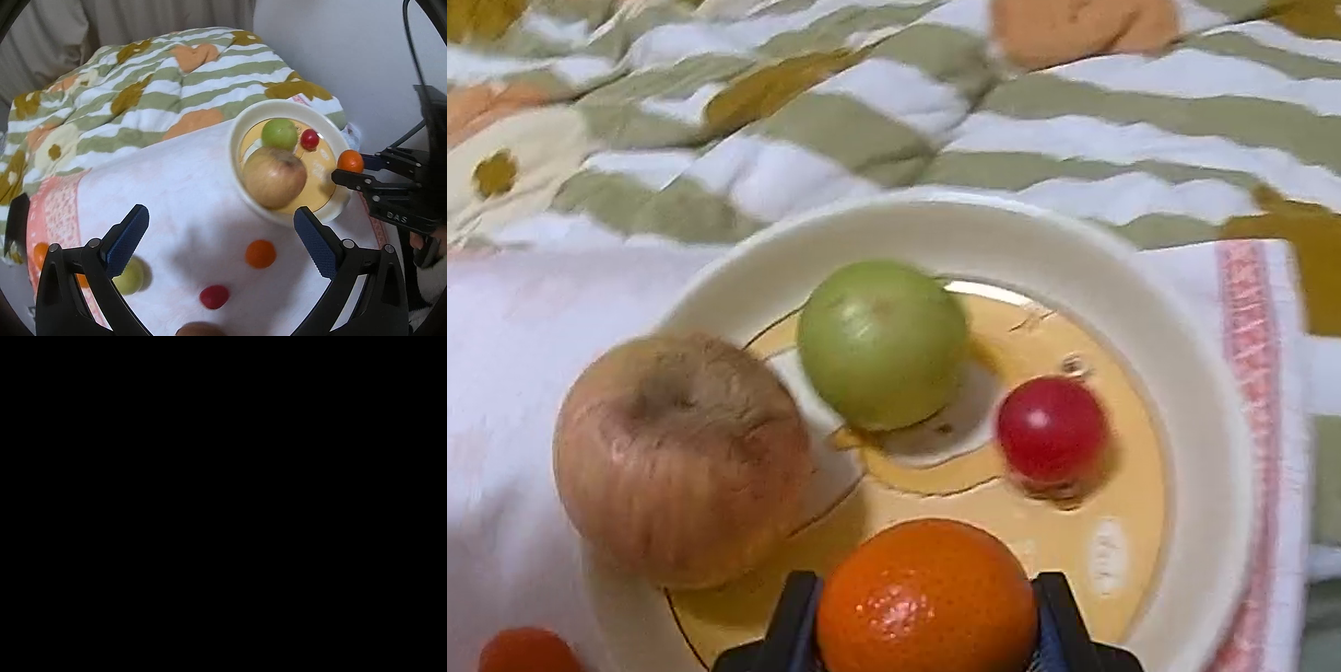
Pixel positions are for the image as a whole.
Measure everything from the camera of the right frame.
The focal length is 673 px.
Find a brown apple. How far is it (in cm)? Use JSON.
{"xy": [679, 460], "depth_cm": 14.7}
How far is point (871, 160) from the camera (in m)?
0.543
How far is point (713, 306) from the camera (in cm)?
22.4
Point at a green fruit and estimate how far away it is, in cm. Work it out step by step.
Location: (885, 342)
Edges: (826, 279), (943, 410)
Span in the image = sqrt((943 - 826)^2 + (410 - 279)^2) = 176 px
Real span: about 5.1 cm
Depth = focal length * real span / span in the image = 673 * 5.1 / 176 = 19.5 cm
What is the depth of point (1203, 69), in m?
0.575
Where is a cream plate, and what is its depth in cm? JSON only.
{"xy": [1183, 336], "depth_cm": 18.6}
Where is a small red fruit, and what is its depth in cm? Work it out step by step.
Location: (1051, 426)
Edges: (1004, 462), (1104, 412)
Span in the image = sqrt((1104 - 1004)^2 + (462 - 412)^2) = 112 px
Real span: about 3.1 cm
Depth = focal length * real span / span in the image = 673 * 3.1 / 112 = 18.6 cm
